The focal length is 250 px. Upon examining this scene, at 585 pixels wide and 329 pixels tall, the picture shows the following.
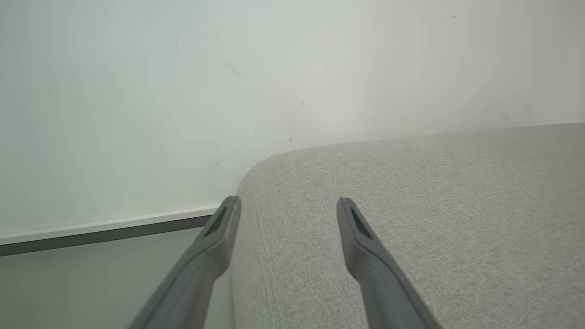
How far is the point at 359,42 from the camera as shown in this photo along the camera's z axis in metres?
0.58

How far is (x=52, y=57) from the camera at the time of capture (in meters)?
0.45

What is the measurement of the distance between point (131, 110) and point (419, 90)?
0.71 metres

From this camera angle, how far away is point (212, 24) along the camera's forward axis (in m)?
0.50

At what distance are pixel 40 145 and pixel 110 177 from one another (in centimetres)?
14.5

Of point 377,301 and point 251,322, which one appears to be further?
point 251,322

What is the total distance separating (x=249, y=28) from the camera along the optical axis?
516 mm

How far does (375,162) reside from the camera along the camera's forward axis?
1.104ft

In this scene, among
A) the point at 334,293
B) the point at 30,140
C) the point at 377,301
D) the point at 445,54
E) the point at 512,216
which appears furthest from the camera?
the point at 445,54

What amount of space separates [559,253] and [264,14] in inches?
22.38

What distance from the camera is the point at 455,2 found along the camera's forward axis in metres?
0.58

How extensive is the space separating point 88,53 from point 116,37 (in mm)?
62

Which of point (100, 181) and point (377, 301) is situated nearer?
point (377, 301)

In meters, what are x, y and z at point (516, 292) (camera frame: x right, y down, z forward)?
(0.167, 0.095, 0.166)

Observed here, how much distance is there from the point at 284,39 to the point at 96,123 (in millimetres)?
440

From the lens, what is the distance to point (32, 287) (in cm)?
52.0

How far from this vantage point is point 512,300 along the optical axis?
0.530 ft

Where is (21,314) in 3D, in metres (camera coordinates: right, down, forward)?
(-0.591, 0.322, 0.462)

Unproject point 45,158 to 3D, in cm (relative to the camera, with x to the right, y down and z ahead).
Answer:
(-55.0, -1.5, 52.6)

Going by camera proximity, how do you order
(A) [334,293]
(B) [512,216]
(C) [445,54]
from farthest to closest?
(C) [445,54], (B) [512,216], (A) [334,293]

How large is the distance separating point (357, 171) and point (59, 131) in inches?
24.22

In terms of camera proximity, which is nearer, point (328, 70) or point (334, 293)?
point (334, 293)

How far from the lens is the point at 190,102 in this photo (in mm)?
554
